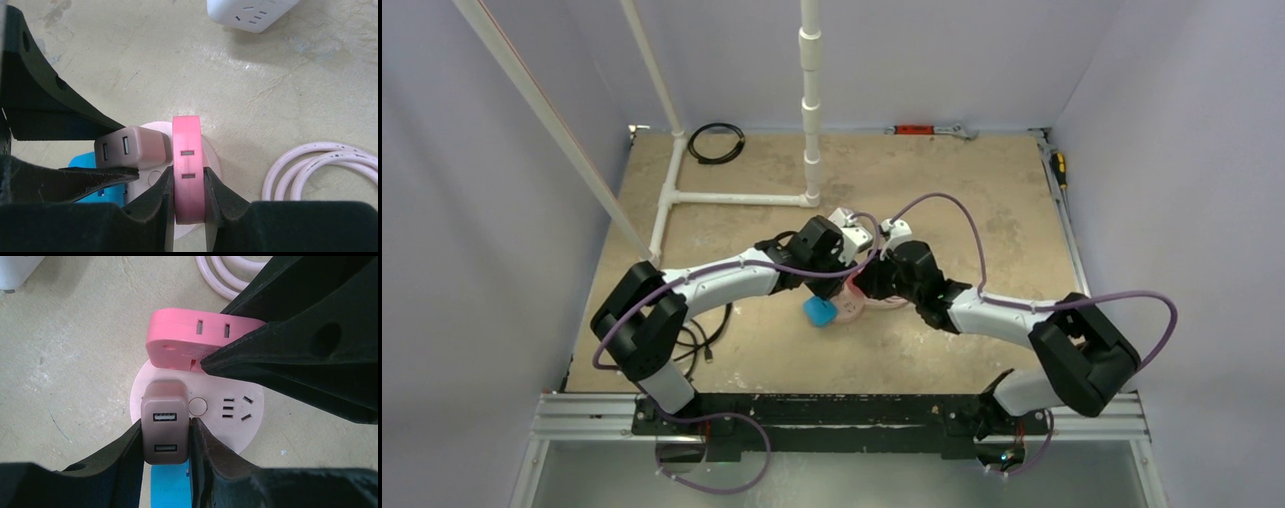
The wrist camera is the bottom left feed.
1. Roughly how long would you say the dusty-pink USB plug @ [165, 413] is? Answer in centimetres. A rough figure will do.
5 centimetres.
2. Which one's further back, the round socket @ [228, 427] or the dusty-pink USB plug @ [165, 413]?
The round socket.
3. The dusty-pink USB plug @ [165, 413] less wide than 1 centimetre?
No.
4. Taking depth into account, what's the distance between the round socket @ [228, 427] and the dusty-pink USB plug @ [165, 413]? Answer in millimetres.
72 millimetres.
